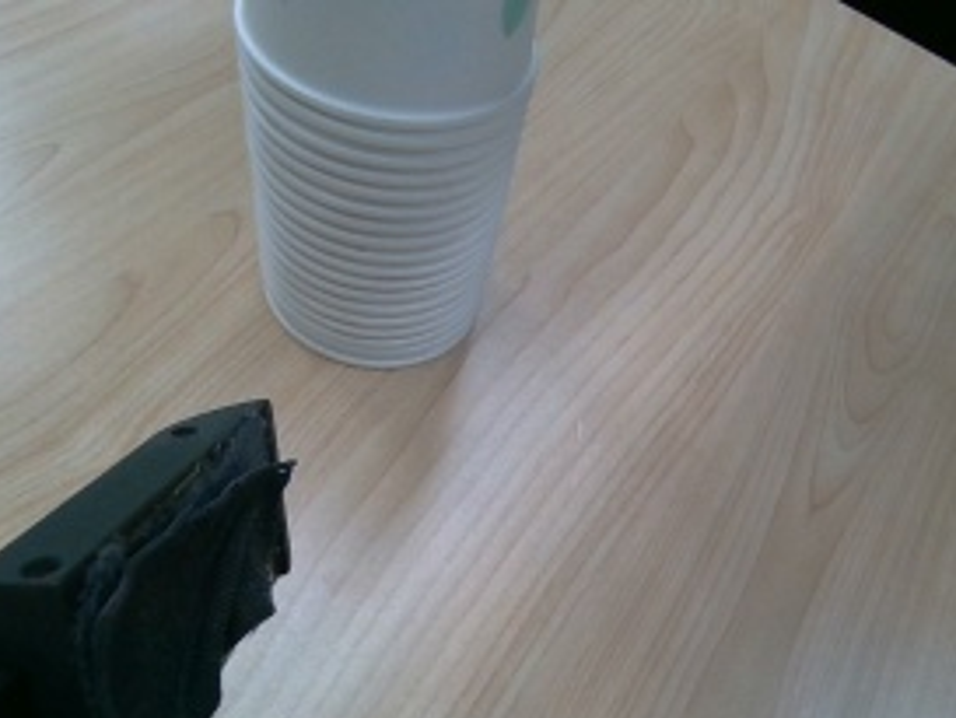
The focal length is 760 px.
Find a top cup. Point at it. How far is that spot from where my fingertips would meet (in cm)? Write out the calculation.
Where the fingertips would meet: at (628, 471), depth ≈ 11.4 cm
Top cup: at (411, 61), depth ≈ 15.9 cm
Forward = object depth - fingertip depth = 15.9 - 11.4 = 4.5 cm
Right of the fingertips ≈ -4.2 cm
Down from the fingertips ≈ -8.3 cm
Total distance = sqrt(forward^2 + right^2 + down^2) = sqrt(4.5^2 + (-4.2)^2 + (-8.3)^2) = 10.3 cm
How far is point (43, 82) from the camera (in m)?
0.276
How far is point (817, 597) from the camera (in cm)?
23.7
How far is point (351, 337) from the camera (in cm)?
23.0
